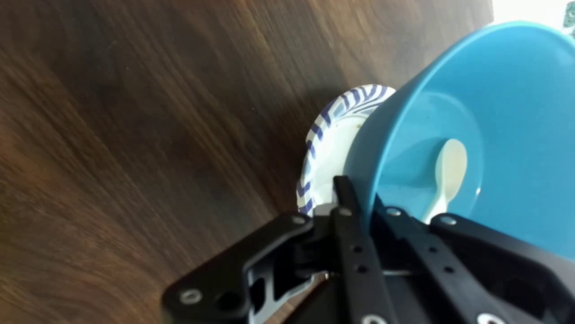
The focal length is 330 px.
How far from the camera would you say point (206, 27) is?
0.226 meters

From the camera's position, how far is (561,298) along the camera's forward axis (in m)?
0.088

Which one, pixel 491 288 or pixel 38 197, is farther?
pixel 38 197

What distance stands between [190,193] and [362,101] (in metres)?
0.151

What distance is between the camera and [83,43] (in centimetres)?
19.1

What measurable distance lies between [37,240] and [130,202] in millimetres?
53

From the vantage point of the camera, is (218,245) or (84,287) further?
(218,245)

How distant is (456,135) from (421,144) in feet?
0.102

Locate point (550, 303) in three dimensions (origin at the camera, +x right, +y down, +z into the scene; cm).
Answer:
(7.3, 3.9, 9.2)

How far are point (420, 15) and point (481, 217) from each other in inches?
8.30

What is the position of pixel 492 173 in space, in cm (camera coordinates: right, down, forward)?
(14.7, 0.7, 24.0)

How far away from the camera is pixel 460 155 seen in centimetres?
22.7

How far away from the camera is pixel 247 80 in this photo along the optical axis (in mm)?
247

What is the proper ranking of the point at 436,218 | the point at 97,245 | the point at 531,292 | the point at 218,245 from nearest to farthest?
the point at 531,292
the point at 436,218
the point at 97,245
the point at 218,245

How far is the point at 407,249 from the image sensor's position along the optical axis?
3.92 inches

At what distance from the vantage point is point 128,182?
0.216 m

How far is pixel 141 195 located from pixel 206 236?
0.057m

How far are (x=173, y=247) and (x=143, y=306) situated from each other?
45 mm

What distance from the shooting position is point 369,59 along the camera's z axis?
0.307 meters

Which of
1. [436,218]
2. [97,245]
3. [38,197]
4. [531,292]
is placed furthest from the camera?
[97,245]

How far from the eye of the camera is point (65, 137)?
195 mm

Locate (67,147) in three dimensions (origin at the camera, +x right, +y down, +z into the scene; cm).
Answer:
(-13.2, -0.9, 19.6)

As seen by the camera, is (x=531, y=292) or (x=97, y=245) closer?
(x=531, y=292)
